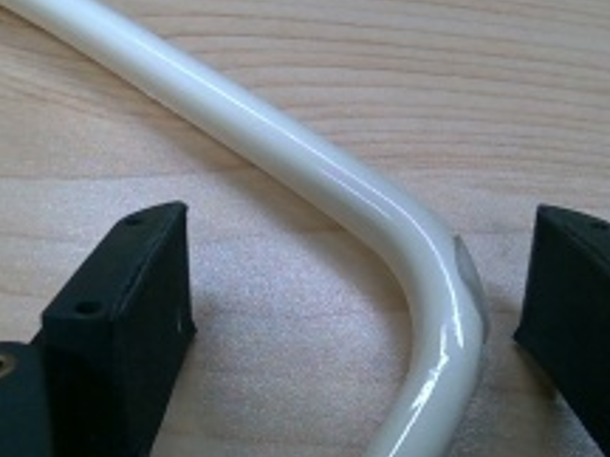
The point at (543,387) — depth? Roughly is fine.
10 cm

Let me know the depth of the point at (563,74). Roughly is fine.
14 cm

Compute the depth of the point at (489,117) in camera coordinates. Roughly is fine.
13 cm

Can you measure the point at (66,241) to the point at (275,246)? Roughly is fine.
4 cm

distance from camera to the point at (275,246)? Roughly is fine.
12 cm

From the camera, how far is the point at (74,339)? Roughly is fine.
6 cm

Please determine how far apart the point at (563,74) and the point at (543,387) are. Roughly is fine.
7 cm

How far from the point at (489,117) is the point at (74,339)? Roughly is fine.
10 cm

